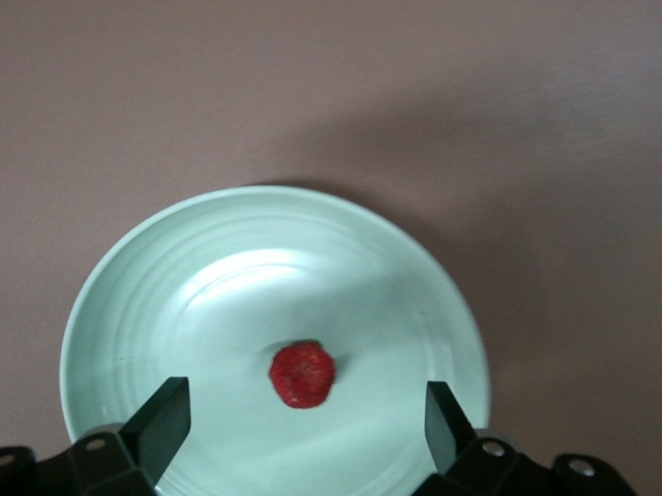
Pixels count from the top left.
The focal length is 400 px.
Hey, can you tell me if the small red strawberry @ column 302, row 372 is wider than 0.7 inches?
A) Yes B) No
A
What displacement of the small red strawberry @ column 302, row 372, in camera-frame left/right, up/down and forward/back, would make it coincide with the pale mint-green plate @ column 233, row 274?
A) left by 1.4 inches, up by 1.7 inches, forward by 0.6 inches B) right by 1.4 inches, up by 1.7 inches, forward by 0.6 inches C) left by 1.4 inches, down by 1.7 inches, forward by 0.6 inches D) right by 1.4 inches, down by 1.7 inches, forward by 0.6 inches
A
